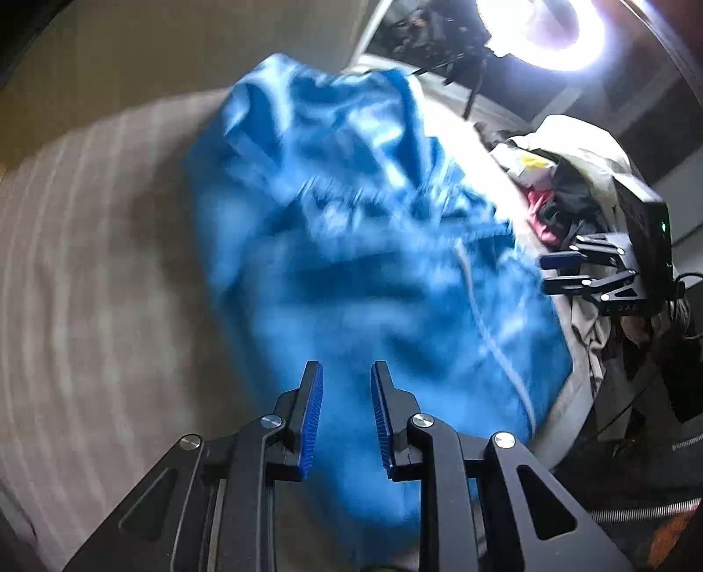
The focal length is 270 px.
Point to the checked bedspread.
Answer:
(88, 286)

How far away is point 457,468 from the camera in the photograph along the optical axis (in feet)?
0.173

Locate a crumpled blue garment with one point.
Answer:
[351,263]

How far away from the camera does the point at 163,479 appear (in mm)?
44

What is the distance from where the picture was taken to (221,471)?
0.058 meters

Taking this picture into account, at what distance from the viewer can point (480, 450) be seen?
62 mm

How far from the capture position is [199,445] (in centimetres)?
5.8

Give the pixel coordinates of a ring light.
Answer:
[548, 31]

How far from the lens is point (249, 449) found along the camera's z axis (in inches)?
2.36

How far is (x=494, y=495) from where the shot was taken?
4.7 cm
